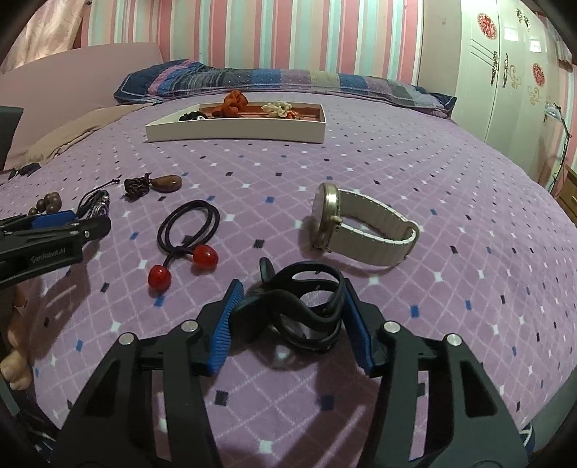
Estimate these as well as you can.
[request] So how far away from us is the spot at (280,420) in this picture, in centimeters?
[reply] 8
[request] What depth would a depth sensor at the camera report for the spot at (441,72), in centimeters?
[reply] 103
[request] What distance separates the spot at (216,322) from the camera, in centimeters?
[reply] 8
